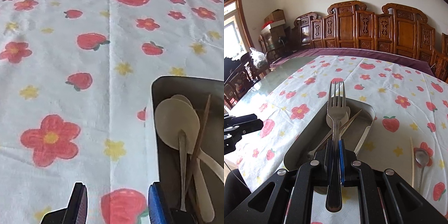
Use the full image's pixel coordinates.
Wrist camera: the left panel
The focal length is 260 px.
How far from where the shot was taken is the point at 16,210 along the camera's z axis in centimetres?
23.7

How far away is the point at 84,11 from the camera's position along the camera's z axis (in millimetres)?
488

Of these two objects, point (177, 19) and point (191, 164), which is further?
point (177, 19)

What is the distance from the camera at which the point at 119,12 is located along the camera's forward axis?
49.1 centimetres

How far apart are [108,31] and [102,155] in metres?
0.245

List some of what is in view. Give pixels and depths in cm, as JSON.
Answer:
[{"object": "floral cloth", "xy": [42, 74], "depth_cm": 36.3}, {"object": "tray", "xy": [219, 148], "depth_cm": 29.7}]

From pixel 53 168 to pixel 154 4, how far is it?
16.38 inches

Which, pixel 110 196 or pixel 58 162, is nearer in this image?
pixel 110 196

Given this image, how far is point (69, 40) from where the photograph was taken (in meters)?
0.422

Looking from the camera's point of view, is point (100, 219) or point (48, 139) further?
point (48, 139)

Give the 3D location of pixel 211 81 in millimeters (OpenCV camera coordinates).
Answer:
(119, -37, 296)

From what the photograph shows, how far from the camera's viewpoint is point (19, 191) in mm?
251

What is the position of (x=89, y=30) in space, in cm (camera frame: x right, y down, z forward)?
(-3.9, -14.4, 44.2)

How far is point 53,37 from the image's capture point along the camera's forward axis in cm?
42.5

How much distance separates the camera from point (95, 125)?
31.0 cm

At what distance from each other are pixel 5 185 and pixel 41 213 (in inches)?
2.03

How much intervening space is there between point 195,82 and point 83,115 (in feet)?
0.462

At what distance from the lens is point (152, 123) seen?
25.2cm
